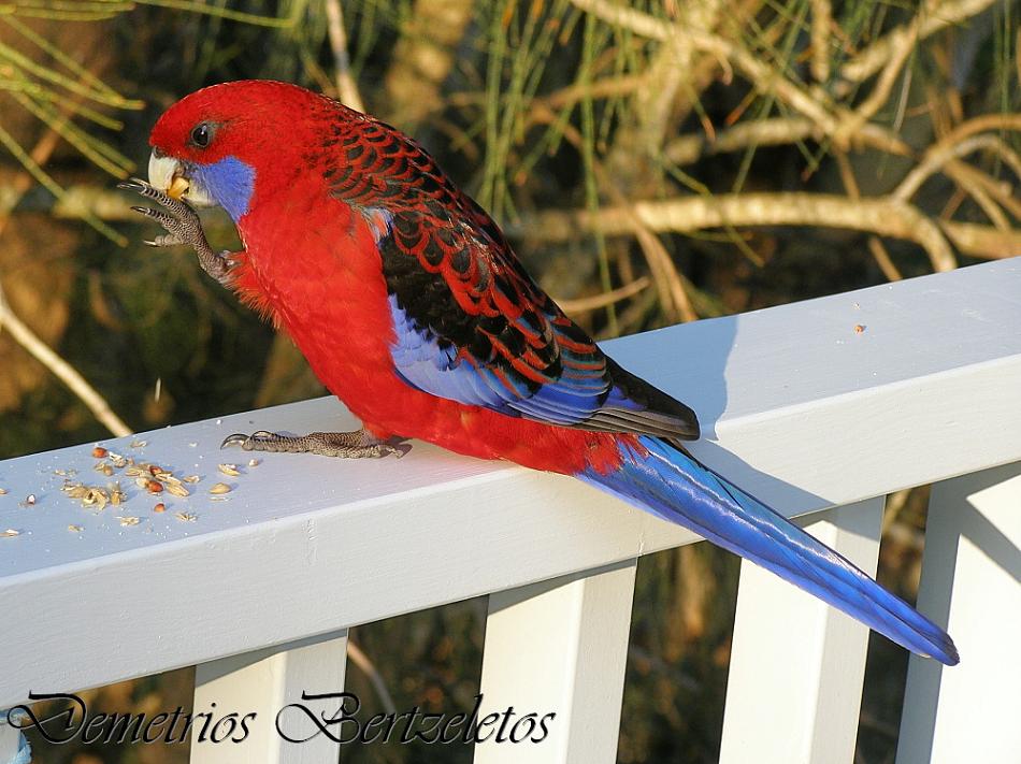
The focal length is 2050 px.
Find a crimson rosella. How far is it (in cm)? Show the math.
Pixel: (447, 326)
Edges: (157, 126), (957, 661)
Apparent size = √((957 - 157)² + (661 - 126)²) = 962 px
Real size ≈ 33.0 cm
Depth = focal length × real size / apparent size = 2050 × 33.0 / 962 = 70.3 cm
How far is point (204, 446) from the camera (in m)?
0.664
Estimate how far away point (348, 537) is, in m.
0.608
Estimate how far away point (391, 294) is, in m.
0.703
